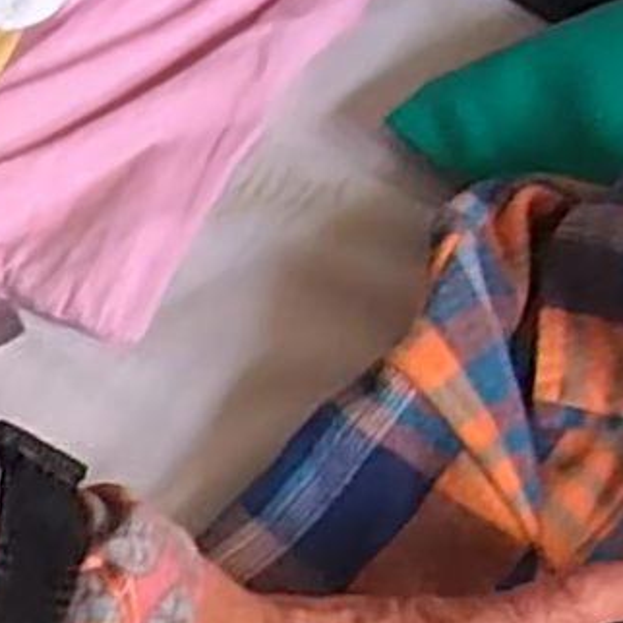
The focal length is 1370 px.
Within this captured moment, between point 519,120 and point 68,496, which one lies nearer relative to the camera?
point 68,496

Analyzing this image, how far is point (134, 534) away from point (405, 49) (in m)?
0.314

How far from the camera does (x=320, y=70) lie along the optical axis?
53.4 cm

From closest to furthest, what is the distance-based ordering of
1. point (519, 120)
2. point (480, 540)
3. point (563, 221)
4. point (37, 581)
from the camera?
point (37, 581) → point (480, 540) → point (563, 221) → point (519, 120)

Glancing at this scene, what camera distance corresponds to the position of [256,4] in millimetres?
546

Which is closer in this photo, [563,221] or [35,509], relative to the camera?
[35,509]

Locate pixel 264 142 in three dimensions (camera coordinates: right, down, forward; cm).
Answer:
(-1.8, -6.4, 51.4)

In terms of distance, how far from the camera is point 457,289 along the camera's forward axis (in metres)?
0.422

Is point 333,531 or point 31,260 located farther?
point 31,260

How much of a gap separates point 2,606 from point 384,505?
0.554 ft

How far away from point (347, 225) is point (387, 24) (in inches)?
4.48

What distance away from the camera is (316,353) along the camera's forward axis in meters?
0.461

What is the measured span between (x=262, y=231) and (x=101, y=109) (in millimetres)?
82

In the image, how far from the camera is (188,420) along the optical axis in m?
0.448

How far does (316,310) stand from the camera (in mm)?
474

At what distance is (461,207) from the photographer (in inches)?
17.85

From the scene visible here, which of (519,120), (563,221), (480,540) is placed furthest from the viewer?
(519,120)

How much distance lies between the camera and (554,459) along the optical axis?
43.4cm

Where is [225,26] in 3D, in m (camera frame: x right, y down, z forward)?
(-0.034, -0.114, 0.537)

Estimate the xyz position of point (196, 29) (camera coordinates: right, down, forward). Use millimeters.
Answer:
(-46, -112, 537)

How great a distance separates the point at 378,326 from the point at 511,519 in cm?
9.2

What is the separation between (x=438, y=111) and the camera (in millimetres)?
504

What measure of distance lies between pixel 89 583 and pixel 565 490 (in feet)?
0.642
